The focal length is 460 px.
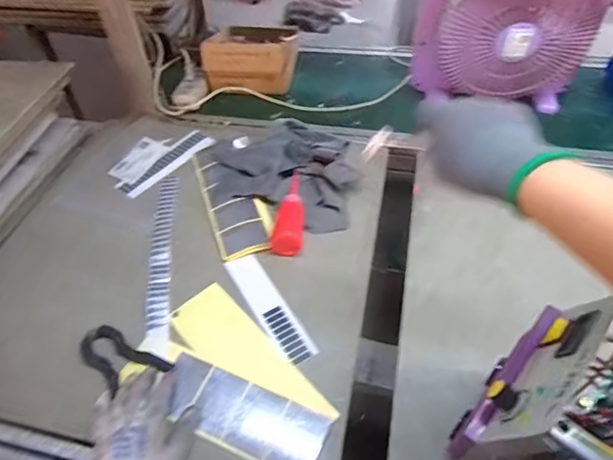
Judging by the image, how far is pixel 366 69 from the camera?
1046 millimetres

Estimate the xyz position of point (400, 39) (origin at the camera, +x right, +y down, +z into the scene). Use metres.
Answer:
(0.248, -0.503, 1.196)

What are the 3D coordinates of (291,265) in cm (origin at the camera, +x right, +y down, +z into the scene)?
(-2.2, 5.3, 68.3)

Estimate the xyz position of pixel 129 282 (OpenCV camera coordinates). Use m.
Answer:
(-0.281, 0.083, 0.712)

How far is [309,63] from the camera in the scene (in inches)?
41.54

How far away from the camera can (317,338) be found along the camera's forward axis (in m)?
0.61

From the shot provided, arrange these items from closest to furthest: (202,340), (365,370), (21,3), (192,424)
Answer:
1. (192,424)
2. (202,340)
3. (365,370)
4. (21,3)

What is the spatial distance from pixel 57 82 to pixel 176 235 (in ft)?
1.23

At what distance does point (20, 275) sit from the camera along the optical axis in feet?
2.29

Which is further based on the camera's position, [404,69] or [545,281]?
[404,69]

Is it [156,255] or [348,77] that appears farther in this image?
[348,77]

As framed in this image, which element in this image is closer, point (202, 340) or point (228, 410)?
point (228, 410)

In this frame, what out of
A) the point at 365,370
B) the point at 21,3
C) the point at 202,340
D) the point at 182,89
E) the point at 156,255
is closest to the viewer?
the point at 202,340

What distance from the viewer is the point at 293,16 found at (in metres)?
1.23

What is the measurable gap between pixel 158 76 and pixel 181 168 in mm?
226

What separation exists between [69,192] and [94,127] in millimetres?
187

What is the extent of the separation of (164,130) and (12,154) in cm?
27.1

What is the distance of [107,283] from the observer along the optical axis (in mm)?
711

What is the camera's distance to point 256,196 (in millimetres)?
763

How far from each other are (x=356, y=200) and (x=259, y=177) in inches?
6.72

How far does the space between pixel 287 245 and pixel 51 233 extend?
39.4 cm

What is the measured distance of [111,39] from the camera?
32.82 inches

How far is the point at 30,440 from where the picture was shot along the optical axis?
0.54 m
